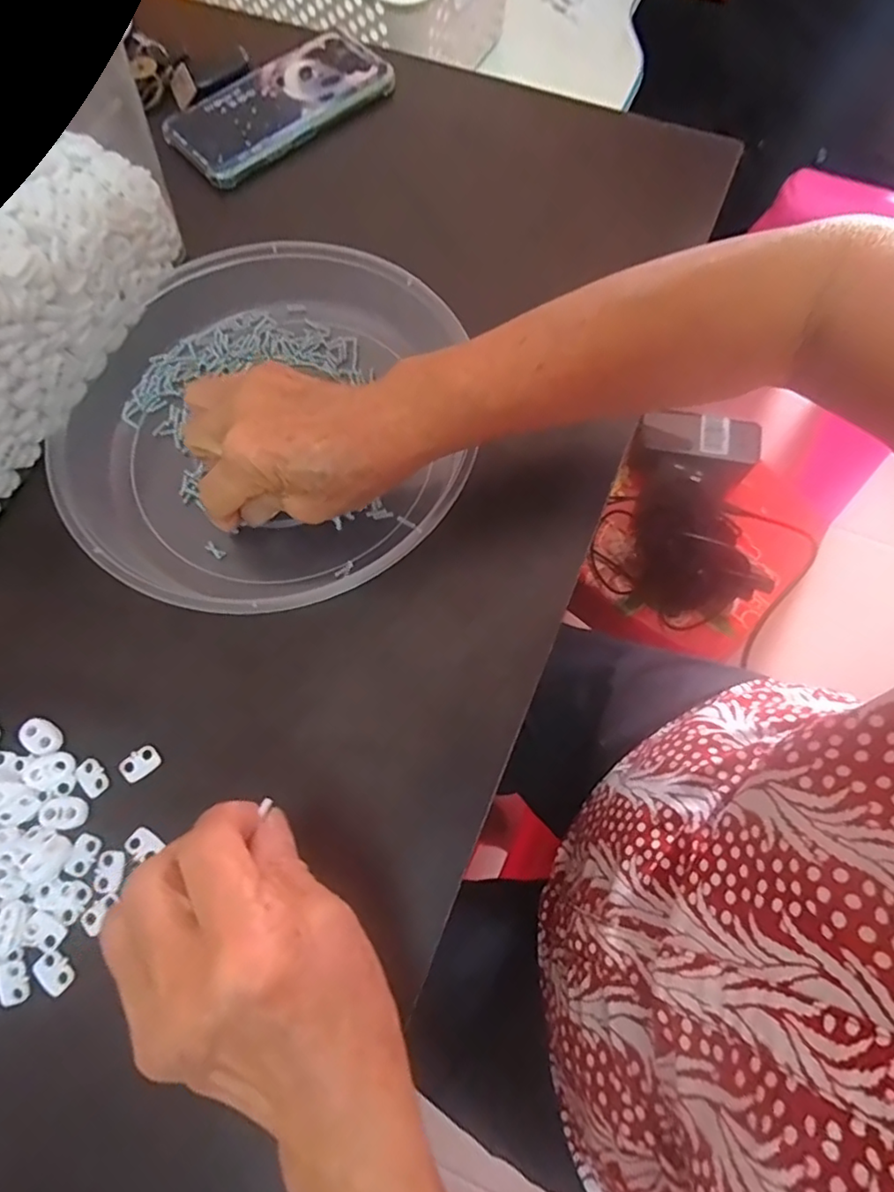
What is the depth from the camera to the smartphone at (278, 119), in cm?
44.9
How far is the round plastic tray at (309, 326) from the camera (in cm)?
34.9
